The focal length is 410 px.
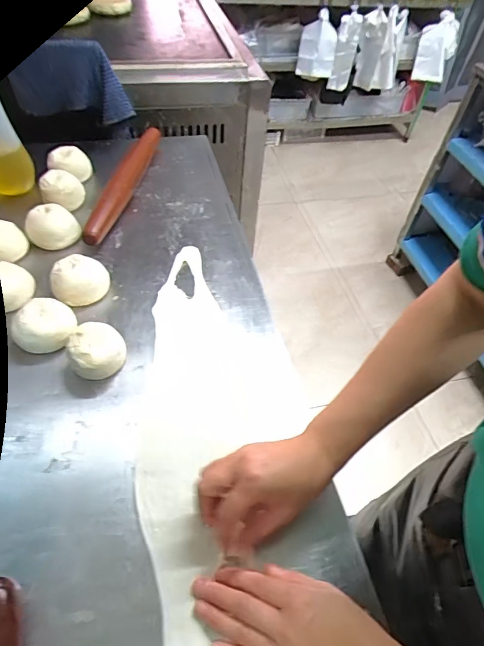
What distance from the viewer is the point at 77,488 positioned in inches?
16.78

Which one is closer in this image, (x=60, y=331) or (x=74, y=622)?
(x=74, y=622)

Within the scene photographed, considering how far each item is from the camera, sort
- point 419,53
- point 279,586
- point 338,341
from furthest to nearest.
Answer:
point 419,53 > point 338,341 > point 279,586

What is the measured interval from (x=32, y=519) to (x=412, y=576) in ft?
1.307

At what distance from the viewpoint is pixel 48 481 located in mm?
433

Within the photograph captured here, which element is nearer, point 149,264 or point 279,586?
point 279,586

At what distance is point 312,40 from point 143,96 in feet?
6.094

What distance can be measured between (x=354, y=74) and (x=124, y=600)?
2761 mm

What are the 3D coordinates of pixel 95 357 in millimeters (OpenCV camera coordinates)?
(-171, 41, 473)

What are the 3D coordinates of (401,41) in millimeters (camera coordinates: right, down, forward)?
(863, -1521, 2200)

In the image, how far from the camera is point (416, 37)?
7.416 feet

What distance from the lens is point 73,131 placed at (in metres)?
0.913

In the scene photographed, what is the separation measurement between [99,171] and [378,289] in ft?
4.486

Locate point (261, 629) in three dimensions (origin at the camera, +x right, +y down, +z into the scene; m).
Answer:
(0.016, 0.250, 0.332)

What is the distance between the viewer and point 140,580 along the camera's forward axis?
0.371 meters

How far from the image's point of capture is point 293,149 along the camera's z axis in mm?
2704

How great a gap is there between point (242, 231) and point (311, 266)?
1.289 meters

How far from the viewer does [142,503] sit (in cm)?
41.6

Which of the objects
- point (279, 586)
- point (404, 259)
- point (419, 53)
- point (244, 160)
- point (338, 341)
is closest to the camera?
point (279, 586)

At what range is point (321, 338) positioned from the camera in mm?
1636

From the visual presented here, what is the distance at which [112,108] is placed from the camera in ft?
3.128

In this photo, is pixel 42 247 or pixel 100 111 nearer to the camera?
pixel 42 247

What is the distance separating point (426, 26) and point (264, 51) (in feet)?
2.993
